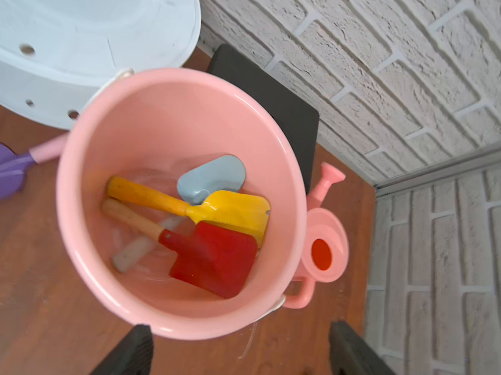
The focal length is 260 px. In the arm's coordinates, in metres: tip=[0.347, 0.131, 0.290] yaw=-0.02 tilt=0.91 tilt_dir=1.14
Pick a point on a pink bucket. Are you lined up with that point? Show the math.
Pink bucket: pixel (166, 127)
Spot straight below the gripper: (174, 315)
Offset right in the picture ≈ -0.012 m
Offset up in the picture ≈ 0.175 m
Picture right, in the arm's axes = (cos(yaw), sin(yaw)) = (cos(-0.02), sin(-0.02)) = (1.000, -0.020)
Picture up, in the arm's axes = (-sin(yaw), cos(yaw)) = (0.020, 1.000)
Move = offset right · picture right + offset up · picture up = -0.012 · (1.000, -0.020) + 0.175 · (0.020, 1.000) = (-0.009, 0.175) m
Goal = tip + move = (0.347, 0.131) + (-0.009, 0.175) = (0.338, 0.306) m
Length of the move = √((-0.009)² + 0.175²) = 0.175 m
Lined up (within 0.02 m)? 0.175 ≥ 0.02, so no
